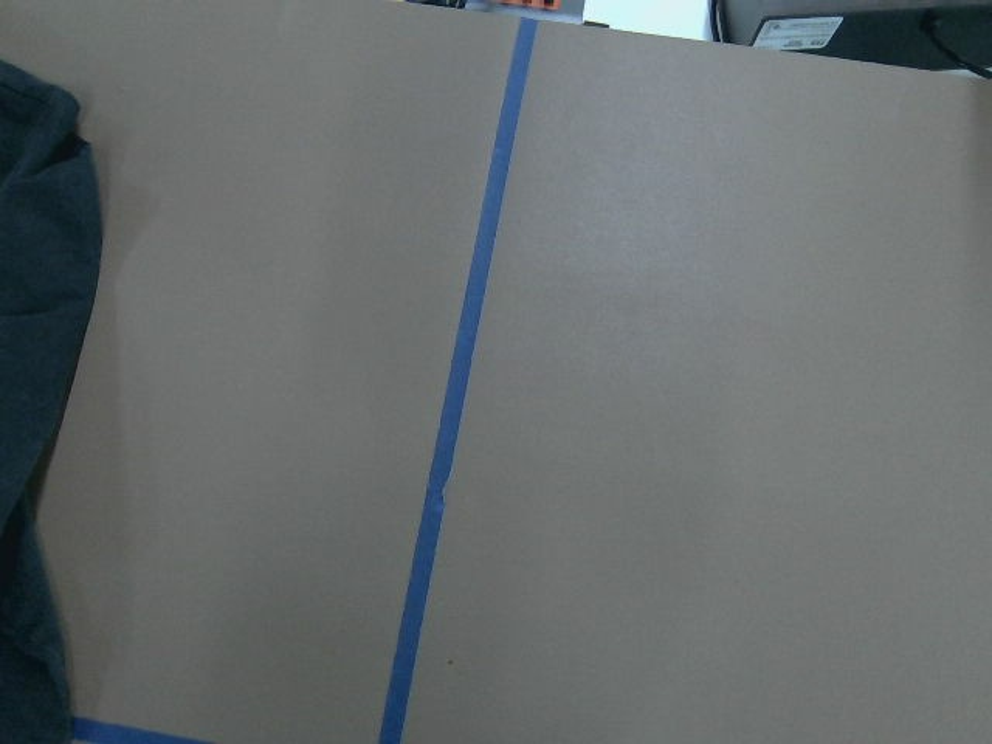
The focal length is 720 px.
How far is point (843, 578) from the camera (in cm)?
33.8
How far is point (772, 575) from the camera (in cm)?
33.9
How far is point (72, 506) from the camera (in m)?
0.350
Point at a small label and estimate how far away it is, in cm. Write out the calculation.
Location: (794, 34)
Edge pixels: (758, 34), (833, 34)
Size in pixels = 833 - 758 = 75 px
Real size ≈ 4.9 cm
Distance from the camera = focal length · real size / size in pixels = 720 · 4.9 / 75 = 47.0 cm
